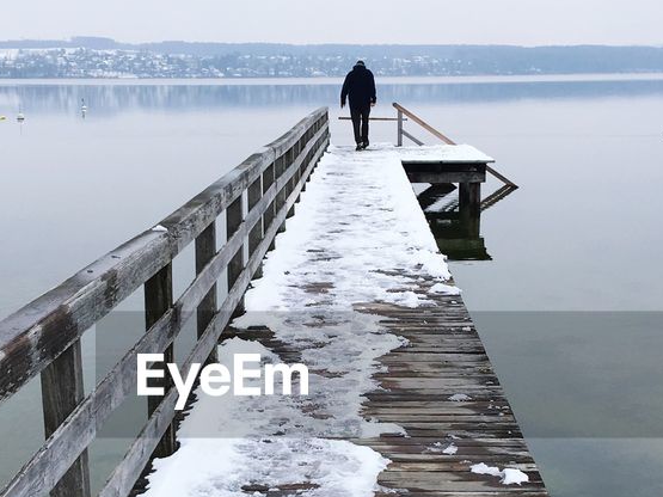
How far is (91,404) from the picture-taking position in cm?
365

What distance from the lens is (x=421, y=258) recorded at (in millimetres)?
11152

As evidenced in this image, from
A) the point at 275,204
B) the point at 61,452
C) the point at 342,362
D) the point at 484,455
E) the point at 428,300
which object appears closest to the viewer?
the point at 61,452

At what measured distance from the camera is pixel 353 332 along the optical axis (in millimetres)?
8116

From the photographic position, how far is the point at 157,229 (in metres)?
4.99

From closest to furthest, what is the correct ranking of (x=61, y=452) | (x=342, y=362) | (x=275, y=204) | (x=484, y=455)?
(x=61, y=452)
(x=484, y=455)
(x=342, y=362)
(x=275, y=204)

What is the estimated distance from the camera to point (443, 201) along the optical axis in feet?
99.7

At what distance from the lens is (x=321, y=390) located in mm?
6605

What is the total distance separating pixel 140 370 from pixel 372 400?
2117 mm

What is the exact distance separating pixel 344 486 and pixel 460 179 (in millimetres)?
18456

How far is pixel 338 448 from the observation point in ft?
18.2

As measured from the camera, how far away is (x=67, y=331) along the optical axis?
11.1 feet

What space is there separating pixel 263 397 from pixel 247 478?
1.37 m

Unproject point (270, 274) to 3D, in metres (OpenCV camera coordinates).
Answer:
(-0.57, 0.25, 10.33)

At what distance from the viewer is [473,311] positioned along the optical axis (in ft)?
59.5

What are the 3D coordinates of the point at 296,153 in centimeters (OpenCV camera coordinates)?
(-50, -134, 1598)

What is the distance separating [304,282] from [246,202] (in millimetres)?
1184

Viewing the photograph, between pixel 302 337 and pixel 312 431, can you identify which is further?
pixel 302 337

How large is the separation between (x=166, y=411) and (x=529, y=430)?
6609 millimetres

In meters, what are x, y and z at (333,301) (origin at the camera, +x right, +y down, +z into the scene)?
(0.02, 0.44, 9.08)

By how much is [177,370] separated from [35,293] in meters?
15.2

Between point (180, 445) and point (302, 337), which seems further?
point (302, 337)
